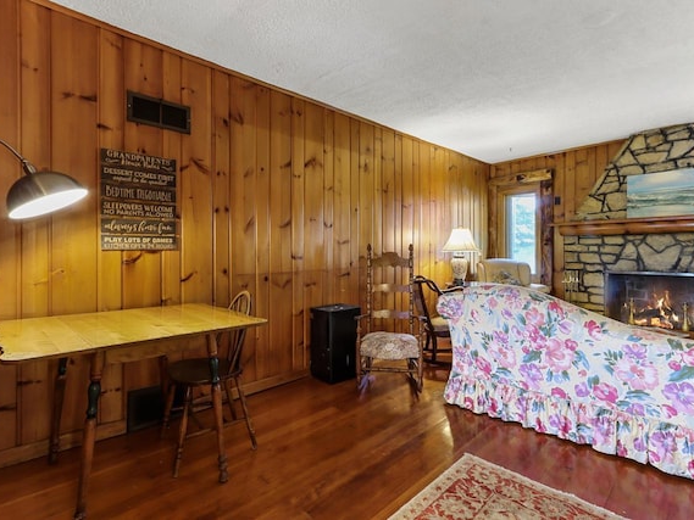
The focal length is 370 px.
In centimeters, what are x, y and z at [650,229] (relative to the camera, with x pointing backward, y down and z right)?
(-446, -35, 351)

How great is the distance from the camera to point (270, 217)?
3137mm

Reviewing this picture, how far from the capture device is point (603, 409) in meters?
2.19

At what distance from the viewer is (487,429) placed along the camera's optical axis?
2.43 meters

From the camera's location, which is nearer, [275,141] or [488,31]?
[488,31]

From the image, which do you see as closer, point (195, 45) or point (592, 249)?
point (195, 45)

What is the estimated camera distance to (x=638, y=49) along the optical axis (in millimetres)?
2638

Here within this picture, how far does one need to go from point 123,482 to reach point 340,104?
129 inches

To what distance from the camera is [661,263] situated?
4503 mm

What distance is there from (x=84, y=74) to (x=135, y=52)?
1.21ft

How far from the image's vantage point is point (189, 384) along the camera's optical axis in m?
1.95

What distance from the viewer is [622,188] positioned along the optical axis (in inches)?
187

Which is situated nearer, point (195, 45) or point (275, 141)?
point (195, 45)

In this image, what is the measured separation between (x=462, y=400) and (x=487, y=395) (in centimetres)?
19

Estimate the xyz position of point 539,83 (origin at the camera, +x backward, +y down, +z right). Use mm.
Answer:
(-3174, -1473, 1600)

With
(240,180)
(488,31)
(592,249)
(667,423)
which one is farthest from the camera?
(592,249)

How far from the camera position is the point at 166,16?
7.18ft

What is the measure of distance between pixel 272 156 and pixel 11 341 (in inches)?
85.8

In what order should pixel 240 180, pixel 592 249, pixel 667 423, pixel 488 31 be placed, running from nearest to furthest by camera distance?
pixel 667 423 < pixel 488 31 < pixel 240 180 < pixel 592 249

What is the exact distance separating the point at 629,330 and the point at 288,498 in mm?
1960

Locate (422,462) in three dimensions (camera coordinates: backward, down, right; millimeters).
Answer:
(-2050, 1099, 408)

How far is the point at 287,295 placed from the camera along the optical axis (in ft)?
10.8

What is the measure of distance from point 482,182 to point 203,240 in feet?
15.3
